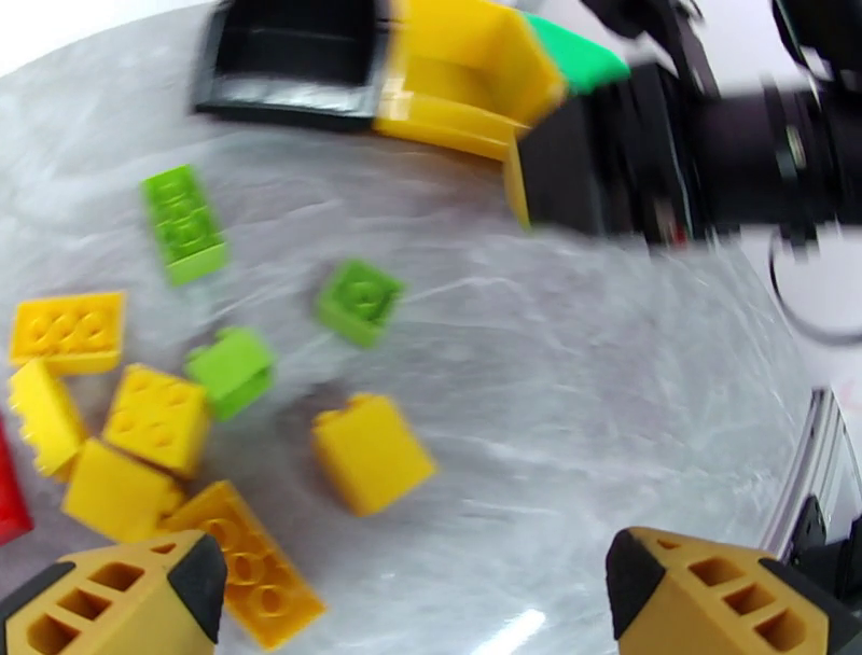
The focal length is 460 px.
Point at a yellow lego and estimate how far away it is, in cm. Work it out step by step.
Location: (370, 454)
Endpoints: (341, 410), (400, 496)
Span in the image = sqrt((400 - 341)^2 + (496 - 410)^2) = 104 px
Physical span: about 4.0 cm
Depth = focal length * physical span / span in the image = 460 * 4.0 / 104 = 17.7 cm
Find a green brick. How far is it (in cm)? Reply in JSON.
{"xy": [186, 228], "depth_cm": 19.6}
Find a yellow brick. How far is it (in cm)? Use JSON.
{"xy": [156, 421], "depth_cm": 14.0}
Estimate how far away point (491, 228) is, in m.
0.29
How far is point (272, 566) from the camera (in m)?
0.15
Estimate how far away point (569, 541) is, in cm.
21.0
